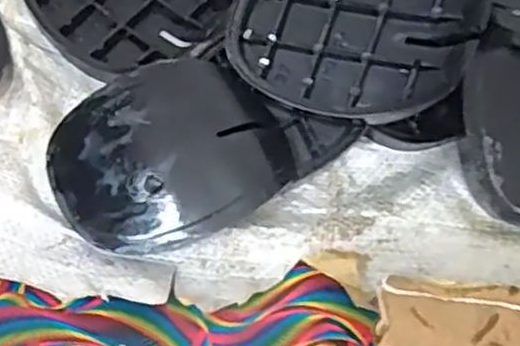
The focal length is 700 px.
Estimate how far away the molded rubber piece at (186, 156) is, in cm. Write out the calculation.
Edges: (62, 213), (270, 109)
Actual span: about 11.8 cm
Apparent span = sqrt((270 - 62)^2 + (213 - 109)^2) = 233 px
Depth = focal length * actual span / apparent span = 700 * 11.8 / 233 = 35.5 cm
